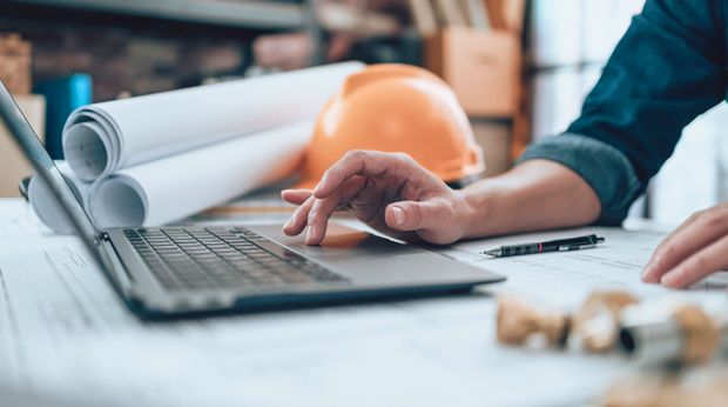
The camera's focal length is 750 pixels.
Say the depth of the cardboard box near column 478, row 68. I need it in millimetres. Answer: 2858
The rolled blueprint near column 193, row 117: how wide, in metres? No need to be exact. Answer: 0.08
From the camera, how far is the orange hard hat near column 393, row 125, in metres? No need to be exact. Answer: 1.17
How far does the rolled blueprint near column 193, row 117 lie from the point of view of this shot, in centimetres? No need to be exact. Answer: 111
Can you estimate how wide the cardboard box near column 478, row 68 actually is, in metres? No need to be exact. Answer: 0.31
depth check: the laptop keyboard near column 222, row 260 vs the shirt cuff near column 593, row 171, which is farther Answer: shirt cuff
